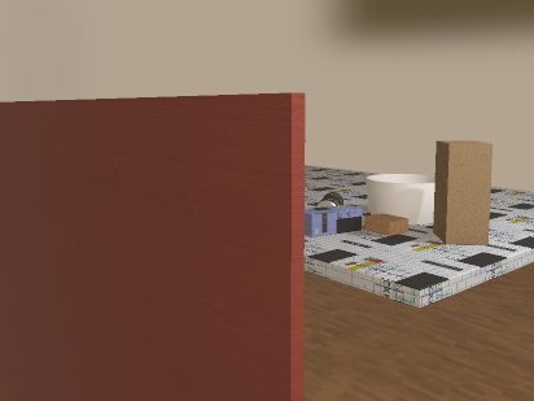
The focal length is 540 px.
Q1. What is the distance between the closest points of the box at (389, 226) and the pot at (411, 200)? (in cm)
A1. 3.1 cm.

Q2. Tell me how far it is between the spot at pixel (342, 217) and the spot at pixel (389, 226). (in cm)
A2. 9.6 cm.

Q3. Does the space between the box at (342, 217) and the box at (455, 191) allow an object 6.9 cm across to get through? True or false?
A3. True.

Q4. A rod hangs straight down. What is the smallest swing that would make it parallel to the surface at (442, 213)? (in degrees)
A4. 0 degrees.

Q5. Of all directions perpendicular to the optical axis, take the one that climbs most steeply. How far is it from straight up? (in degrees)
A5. 10 degrees.

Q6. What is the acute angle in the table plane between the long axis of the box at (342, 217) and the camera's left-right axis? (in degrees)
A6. 29 degrees.

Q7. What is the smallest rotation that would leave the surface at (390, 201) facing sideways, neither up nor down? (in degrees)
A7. 8 degrees.

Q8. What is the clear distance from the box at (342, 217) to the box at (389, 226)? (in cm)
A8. 1.0 cm.

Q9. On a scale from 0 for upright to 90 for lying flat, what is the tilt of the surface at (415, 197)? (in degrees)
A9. 6 degrees.

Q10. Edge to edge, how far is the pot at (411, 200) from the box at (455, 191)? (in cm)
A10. 6.6 cm.

